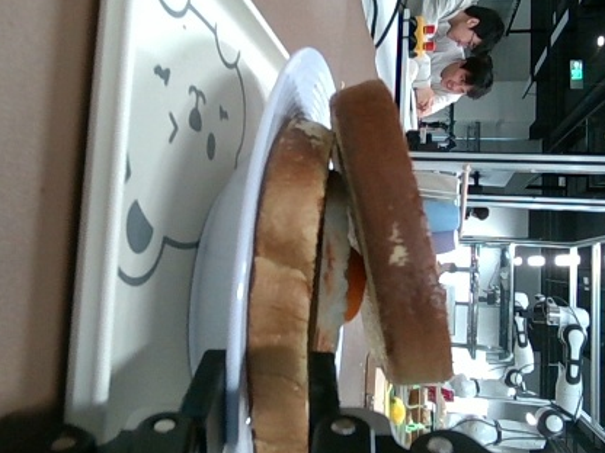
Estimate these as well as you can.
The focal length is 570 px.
[request] Is the bread at (406, 296) located on the left relative to the gripper in this image? (Y/N)
[reply] N
[request] the move, not forward, that aims the claw at the plate at (303, 90)?
[reply] Right: 9 mm, up: 96 mm
[request] Tell me whether the hand should shift up or down, as the wrist camera sees it, to point at the bread at (406, 296).
[reply] Up
